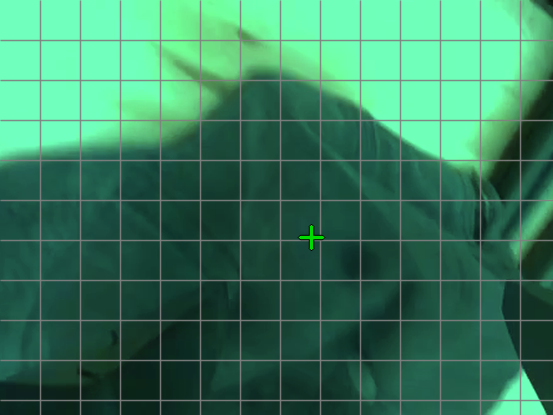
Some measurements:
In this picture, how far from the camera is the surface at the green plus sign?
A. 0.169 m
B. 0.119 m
A. 0.169 m
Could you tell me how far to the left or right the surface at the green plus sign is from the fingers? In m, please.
left by 0.019 m
